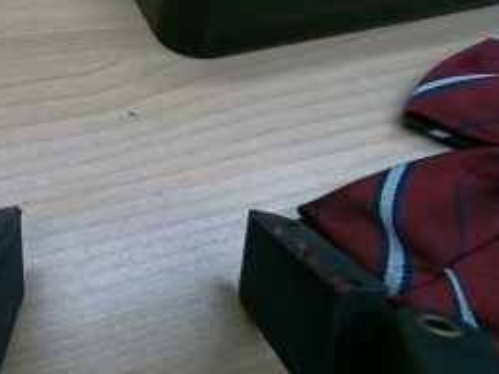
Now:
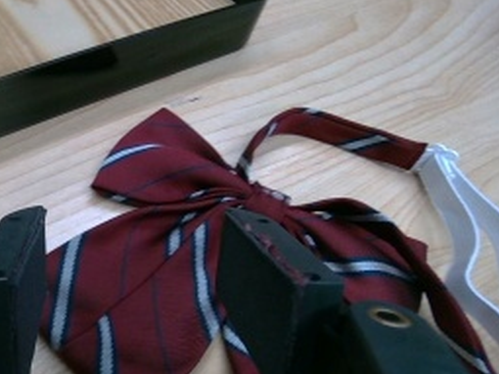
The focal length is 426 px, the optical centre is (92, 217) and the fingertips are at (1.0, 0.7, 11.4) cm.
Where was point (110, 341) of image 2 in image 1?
[465, 301]
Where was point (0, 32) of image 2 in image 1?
out of view
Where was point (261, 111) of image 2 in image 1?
out of view
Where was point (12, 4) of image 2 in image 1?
out of view
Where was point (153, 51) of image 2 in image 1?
out of view
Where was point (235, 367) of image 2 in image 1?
out of view
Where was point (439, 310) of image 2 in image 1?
out of view
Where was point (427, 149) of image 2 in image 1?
out of view
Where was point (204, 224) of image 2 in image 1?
out of view
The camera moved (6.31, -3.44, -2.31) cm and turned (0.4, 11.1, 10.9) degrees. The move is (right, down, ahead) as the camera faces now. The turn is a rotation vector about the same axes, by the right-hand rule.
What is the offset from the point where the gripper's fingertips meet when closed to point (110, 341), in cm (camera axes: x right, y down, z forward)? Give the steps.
Match in image 1: (465, 301)
Lens distortion: small
With the camera's turn undone = (465, 301) rotated by (-0.4, -11.1, -10.9) degrees = (347, 237)
Shift in x = 347 - 110 = 237 px
Pixels from centre = 347 - 92 = 255 px
Depth = (focal length × move right - pixels from centre × move ahead) / shift = (426 × 6.31 - 255 × (-2.31)) / 237 = (2688.06 - (-589.05)) / 237 = 3277.11 / 237 = 13.8 cm
Right of the camera = (x - centre x) × depth / focal length = (110 - 92) × 13.8 / 426 = 0.6 cm
Down from the camera = (y - centre y) × depth / focal length = (341 - 217) × 13.8 / 426 = 4.0 cm
From the fingertips = (right, down, depth) - fingertips = (0.6, 4.0, 13.8) - (1.0, 0.7, 11.4) = (-0.4, 3.3, 2.4) cm
Between the fingers? no
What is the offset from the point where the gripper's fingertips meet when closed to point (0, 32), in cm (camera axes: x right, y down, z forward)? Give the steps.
Match in image 1: out of view, so can't triangulate
Depth by eye ≈ 21.2 cm
Right of the camera = (x - centre x) × depth / focal length = (0 - 92) × 21.2 / 426 = -4.6 cm
Down from the camera = (y - centre y) × depth / focal length = (32 - 217) × 21.2 / 426 = -9.2 cm
From the fingertips = (right, down, depth) - fingertips = (-4.6, -9.2, 21.2) - (1.0, 0.7, 11.4) = (-5.6, -9.9, 9.8) cm
Between the fingers? no
